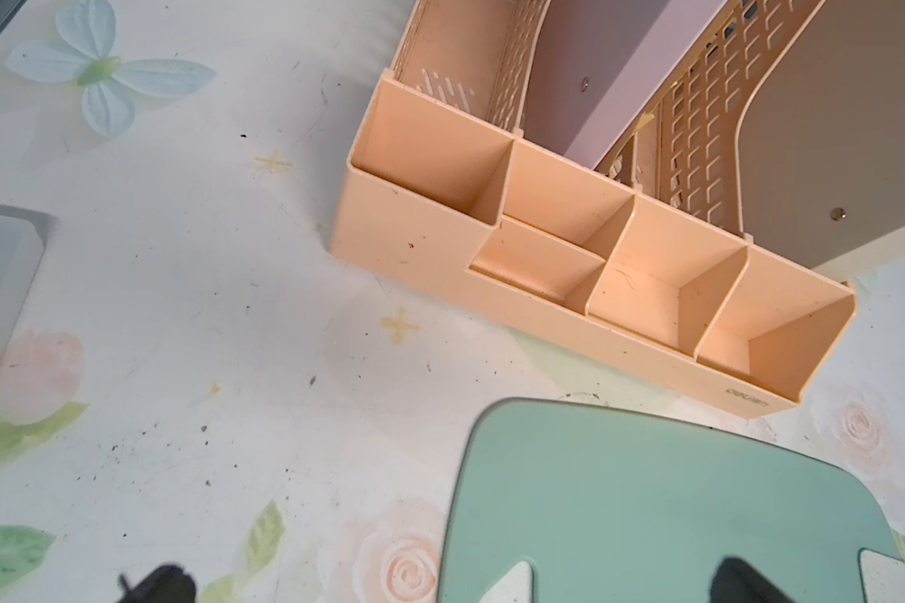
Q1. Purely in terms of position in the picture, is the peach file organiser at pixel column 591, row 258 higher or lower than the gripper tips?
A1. In the picture, the peach file organiser at pixel column 591, row 258 appears higher than the gripper tips.

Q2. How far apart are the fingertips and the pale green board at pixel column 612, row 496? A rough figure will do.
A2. Looks like 28 centimeters.

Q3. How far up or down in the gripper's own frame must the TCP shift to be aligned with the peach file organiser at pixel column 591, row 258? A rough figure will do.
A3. It's 5 centimeters down in the gripper's frame.

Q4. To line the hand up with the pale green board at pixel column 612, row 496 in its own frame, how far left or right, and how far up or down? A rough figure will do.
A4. The gripper should go 10 centimeters right and 19 centimeters down.

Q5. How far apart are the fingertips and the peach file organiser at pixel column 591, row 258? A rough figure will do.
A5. Looks like 25 centimeters.

